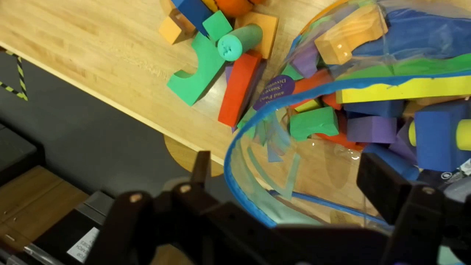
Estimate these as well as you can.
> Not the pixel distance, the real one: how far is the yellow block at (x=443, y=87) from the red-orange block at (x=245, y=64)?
28.1 centimetres
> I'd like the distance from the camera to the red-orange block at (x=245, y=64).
46.9 centimetres
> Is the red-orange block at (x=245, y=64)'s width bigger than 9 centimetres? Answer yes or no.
No
